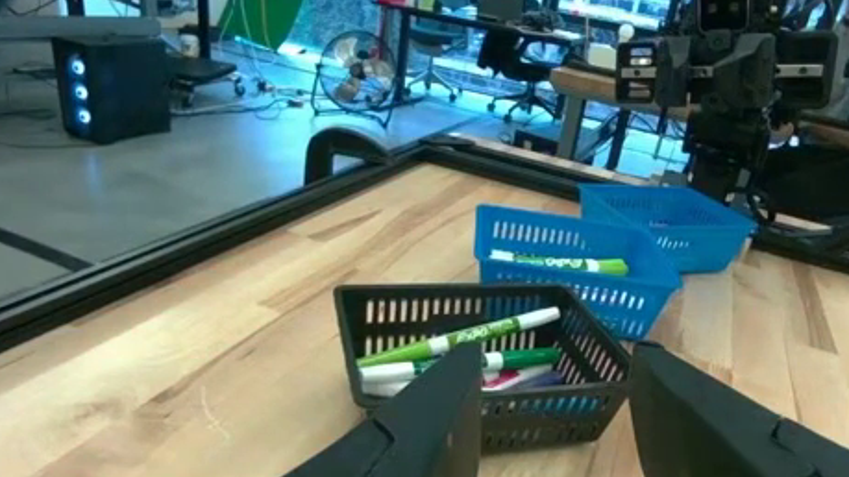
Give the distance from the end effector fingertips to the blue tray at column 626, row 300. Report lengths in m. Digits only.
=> 0.336
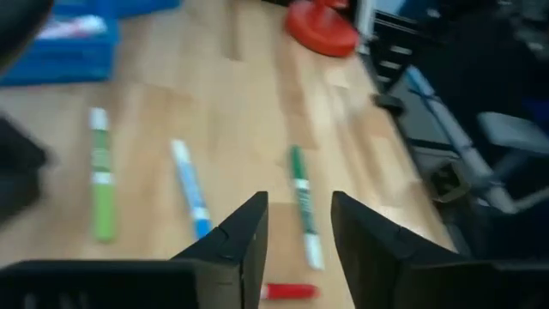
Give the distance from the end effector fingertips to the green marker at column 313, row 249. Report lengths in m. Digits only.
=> 0.162
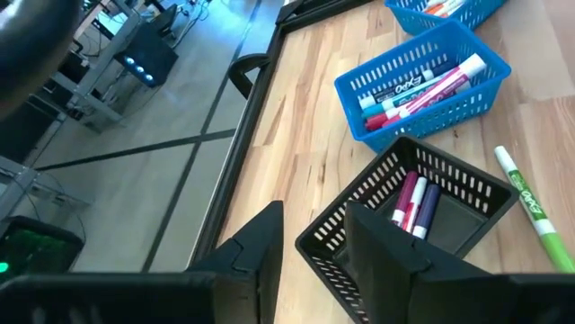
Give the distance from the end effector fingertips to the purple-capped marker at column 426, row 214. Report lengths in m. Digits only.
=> 0.205
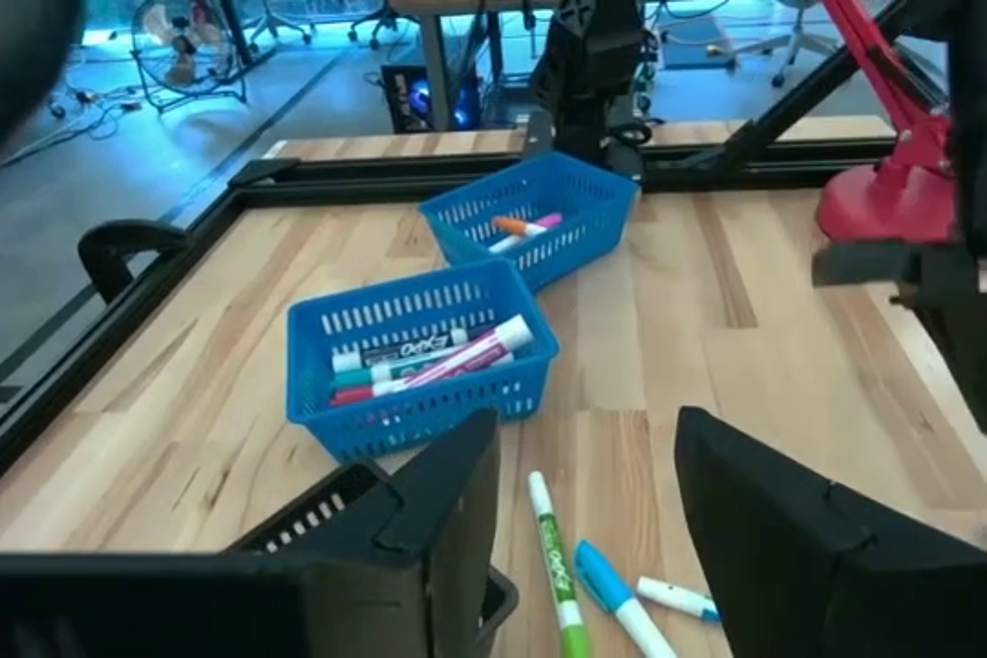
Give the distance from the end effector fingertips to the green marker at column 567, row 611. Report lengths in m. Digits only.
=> 0.191
